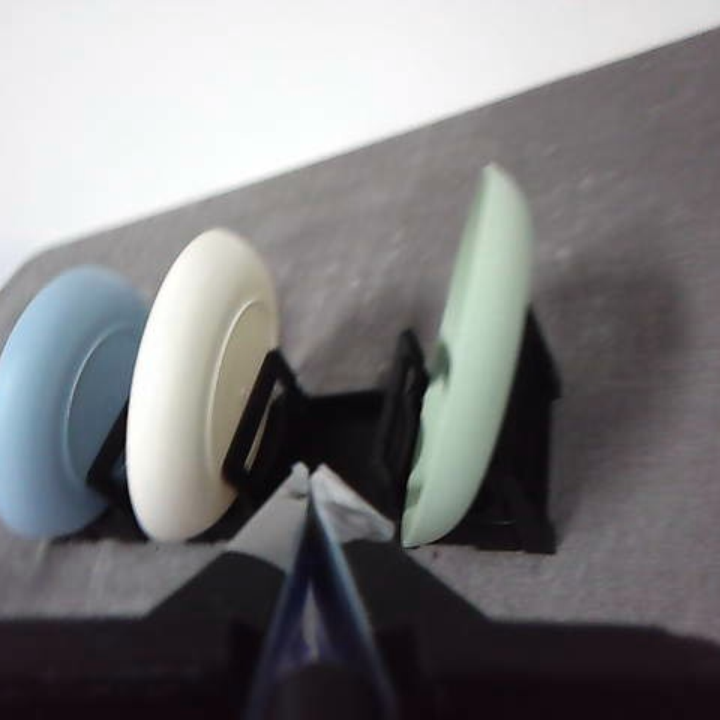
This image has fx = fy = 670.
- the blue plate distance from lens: 42.5cm
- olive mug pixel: Not in the image
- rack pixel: (x=518, y=452)
